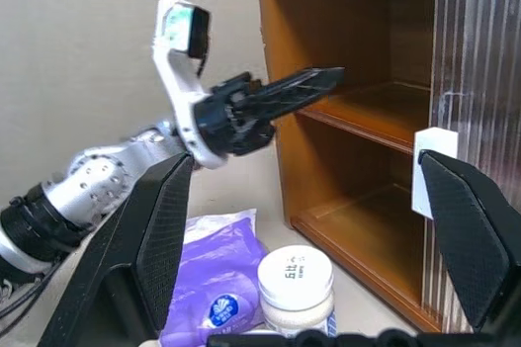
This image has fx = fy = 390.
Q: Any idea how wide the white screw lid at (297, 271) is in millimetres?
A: 50 millimeters.
